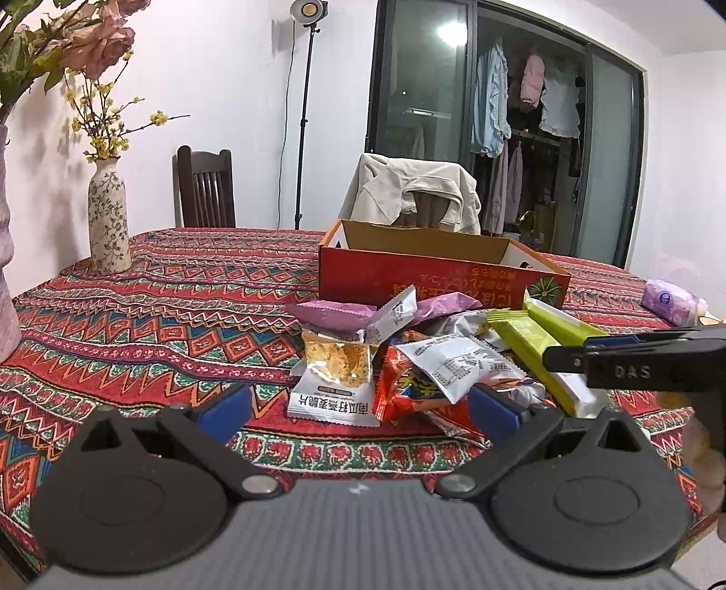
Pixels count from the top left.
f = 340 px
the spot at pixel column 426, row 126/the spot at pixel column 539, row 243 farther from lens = the spot at pixel column 539, row 243
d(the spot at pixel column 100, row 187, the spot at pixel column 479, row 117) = 2.77 m
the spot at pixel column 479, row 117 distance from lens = 2.38 m
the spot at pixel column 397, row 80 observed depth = 1.85 m
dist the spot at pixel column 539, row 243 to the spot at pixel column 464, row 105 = 2.46 m
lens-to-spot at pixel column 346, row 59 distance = 1.66 m
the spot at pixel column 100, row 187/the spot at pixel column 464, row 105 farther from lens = the spot at pixel column 464, row 105
